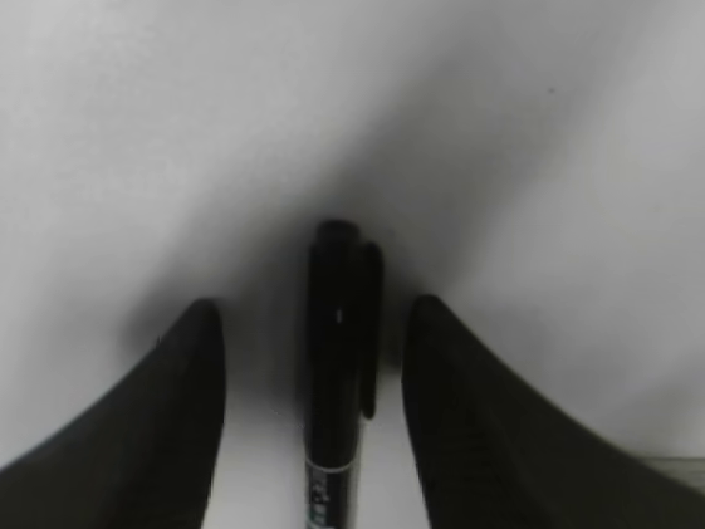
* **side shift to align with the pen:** right 3 mm
